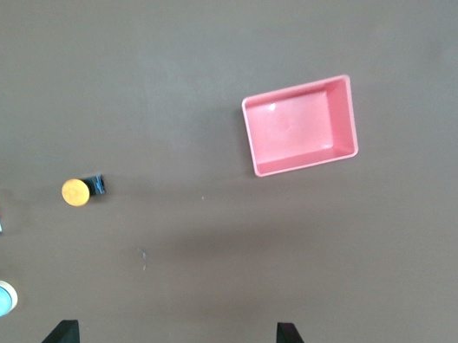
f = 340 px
### Is the end effector's horizontal position to the left of the button? True or false?
false

### For a robot that picked up the box at 300,124, which way would it carry it to reach the button, left or right in the frame?
left

### The button won't move. To reach it, does the box at 300,124 go up or down in the image?
down

